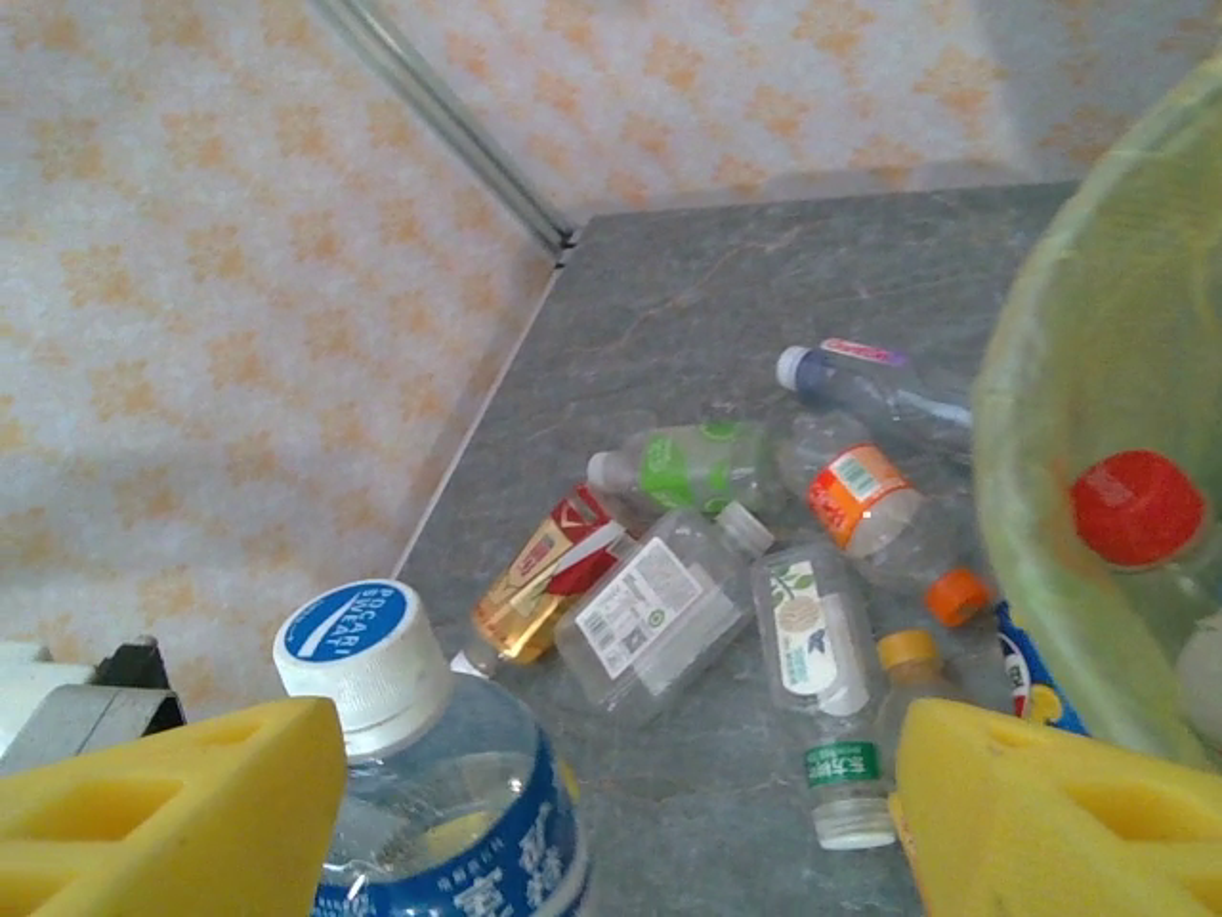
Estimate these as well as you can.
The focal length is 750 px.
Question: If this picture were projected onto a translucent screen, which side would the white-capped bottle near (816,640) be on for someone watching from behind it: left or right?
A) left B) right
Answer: A)

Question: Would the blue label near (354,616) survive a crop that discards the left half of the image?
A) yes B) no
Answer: B)

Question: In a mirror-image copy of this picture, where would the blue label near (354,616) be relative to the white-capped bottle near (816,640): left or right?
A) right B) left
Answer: A)

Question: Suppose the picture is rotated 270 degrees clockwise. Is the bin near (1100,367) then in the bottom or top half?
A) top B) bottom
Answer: A)

